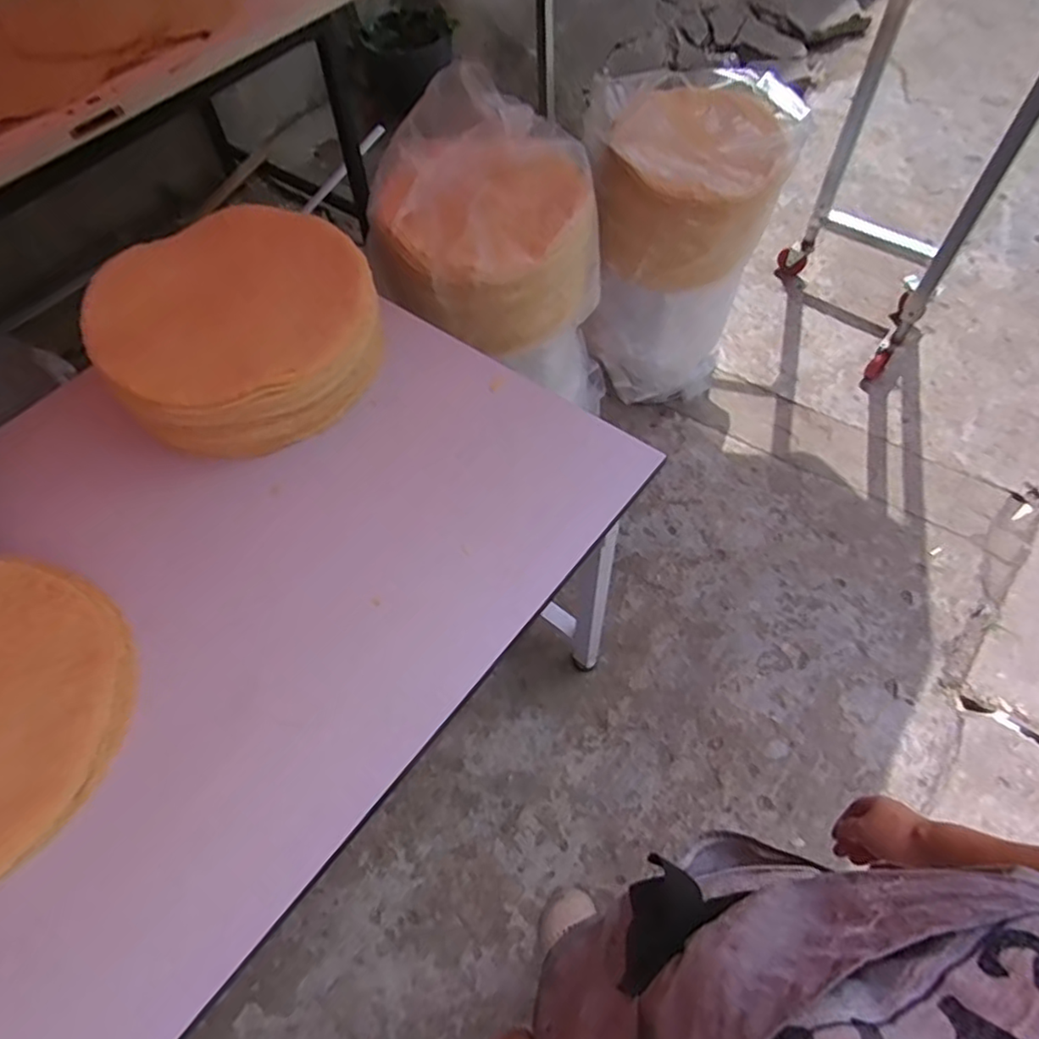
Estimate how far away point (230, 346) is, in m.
0.804
